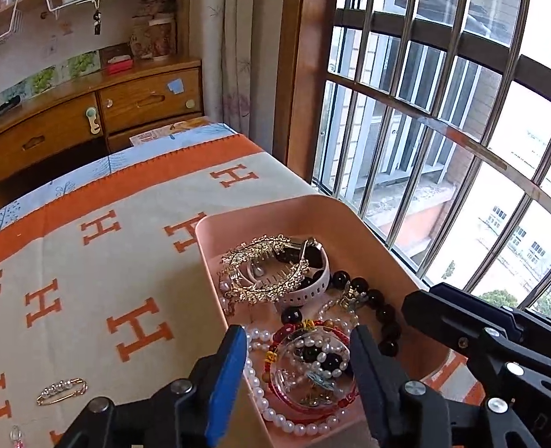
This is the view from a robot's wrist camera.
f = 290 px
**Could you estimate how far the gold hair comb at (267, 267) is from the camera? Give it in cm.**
~23.9 cm

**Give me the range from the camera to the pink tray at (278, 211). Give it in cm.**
~24.5 cm

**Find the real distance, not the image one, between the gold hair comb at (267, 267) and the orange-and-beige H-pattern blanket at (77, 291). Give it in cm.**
~18.0 cm

